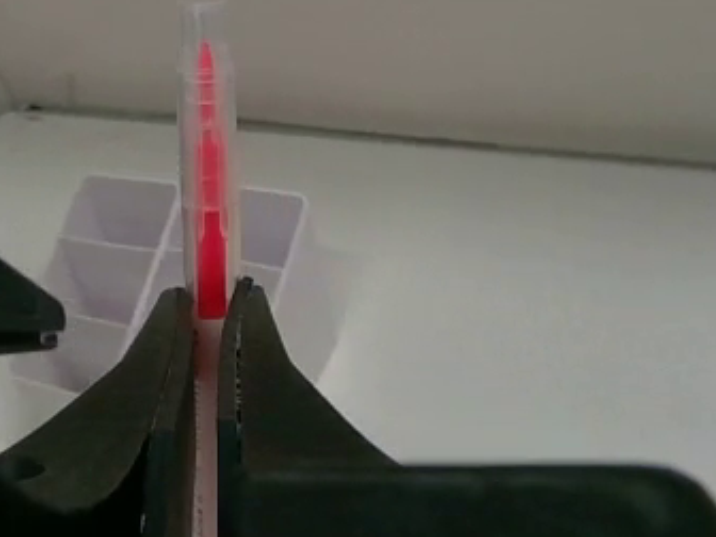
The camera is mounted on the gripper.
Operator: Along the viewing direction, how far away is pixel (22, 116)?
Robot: 975 mm.
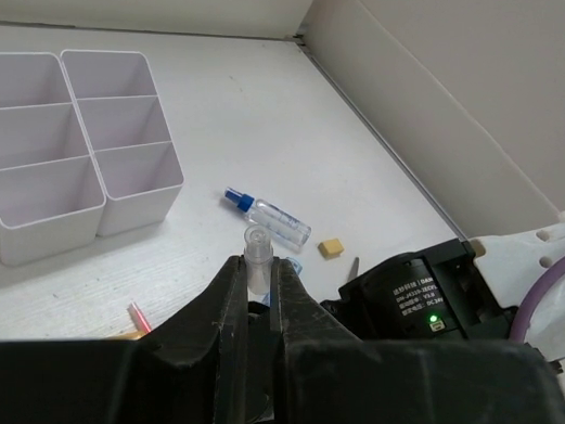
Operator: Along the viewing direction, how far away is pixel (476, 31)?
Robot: 782 mm.
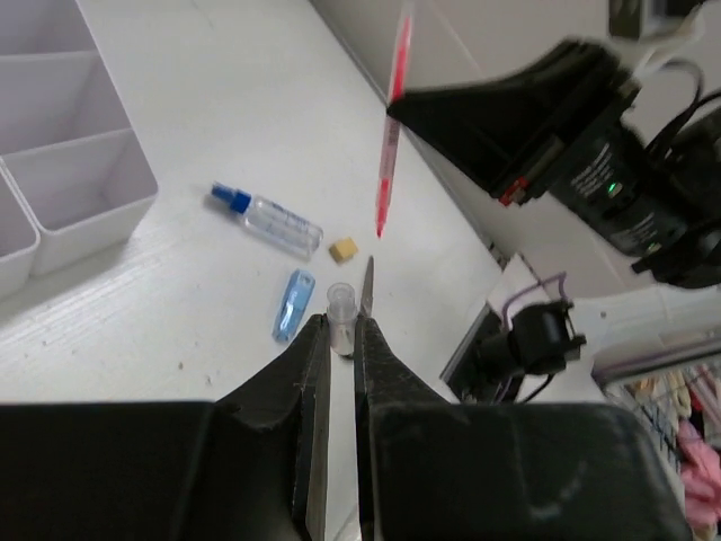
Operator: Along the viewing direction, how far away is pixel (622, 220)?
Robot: 288 mm.
